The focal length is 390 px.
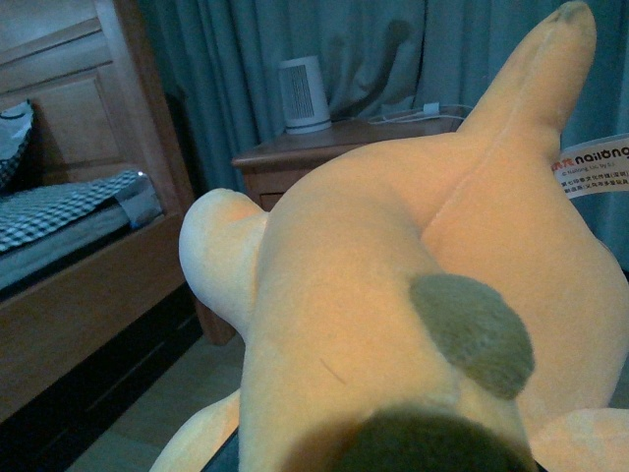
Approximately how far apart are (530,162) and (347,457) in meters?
0.118

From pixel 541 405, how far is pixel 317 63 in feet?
3.312

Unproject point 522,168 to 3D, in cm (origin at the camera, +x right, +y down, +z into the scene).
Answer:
(7.2, -2.5, 13.5)

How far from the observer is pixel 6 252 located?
25.97 inches

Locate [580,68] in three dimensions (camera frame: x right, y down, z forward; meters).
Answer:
(0.106, -0.069, 0.154)

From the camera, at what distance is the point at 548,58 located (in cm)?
15.0

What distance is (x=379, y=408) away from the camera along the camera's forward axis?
0.245 ft

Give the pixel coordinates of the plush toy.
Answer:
[373,294]

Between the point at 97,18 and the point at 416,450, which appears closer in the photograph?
the point at 416,450

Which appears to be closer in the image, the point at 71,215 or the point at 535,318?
the point at 535,318

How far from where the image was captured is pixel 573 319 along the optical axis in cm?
11.4

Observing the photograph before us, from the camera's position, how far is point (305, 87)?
983mm

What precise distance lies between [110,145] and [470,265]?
962mm

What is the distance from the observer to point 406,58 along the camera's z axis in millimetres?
961

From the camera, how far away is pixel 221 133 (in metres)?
1.220

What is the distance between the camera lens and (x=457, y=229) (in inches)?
4.68

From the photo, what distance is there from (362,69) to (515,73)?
0.933 meters

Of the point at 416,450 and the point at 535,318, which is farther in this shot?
the point at 535,318
